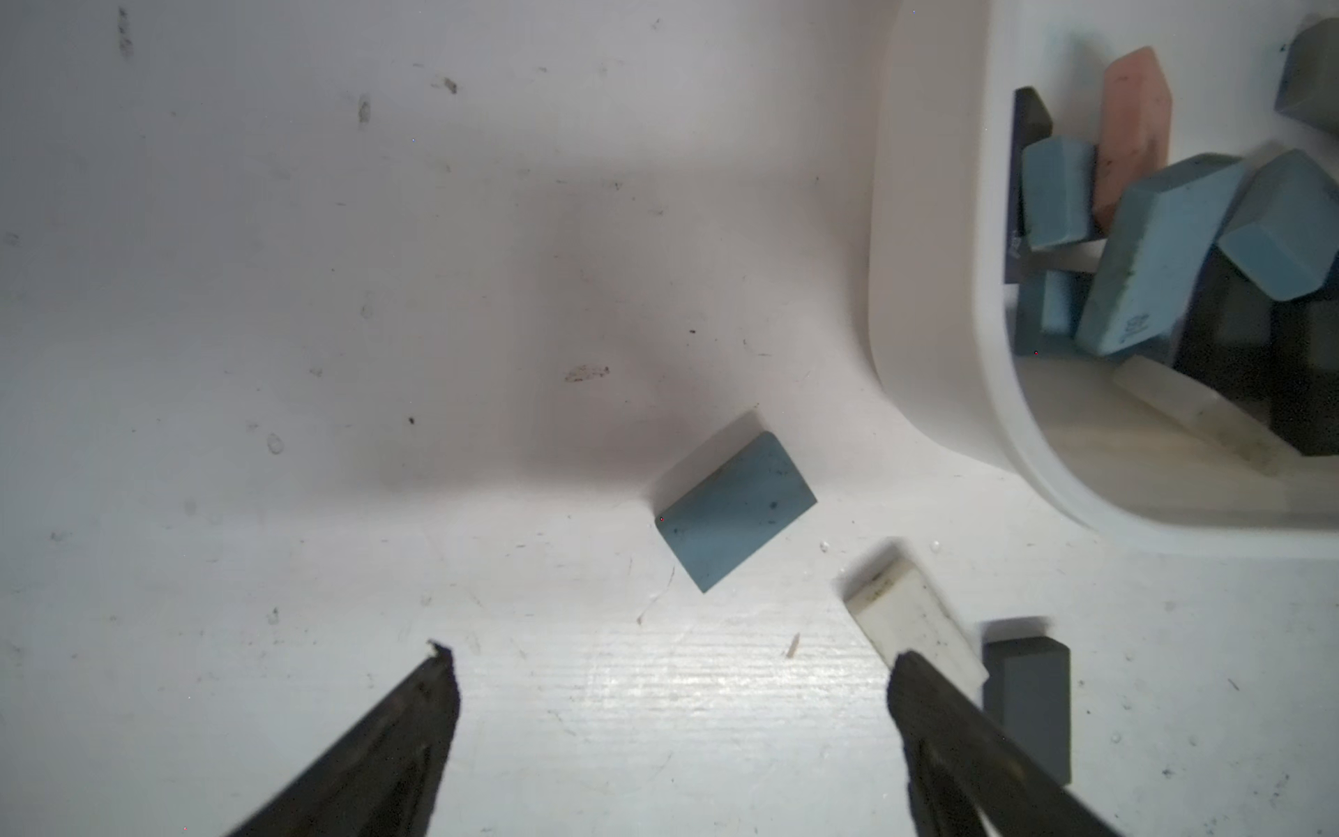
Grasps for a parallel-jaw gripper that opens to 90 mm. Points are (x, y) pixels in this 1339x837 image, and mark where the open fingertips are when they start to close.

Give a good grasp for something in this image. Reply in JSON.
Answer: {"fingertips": [[688, 442], [776, 568]]}

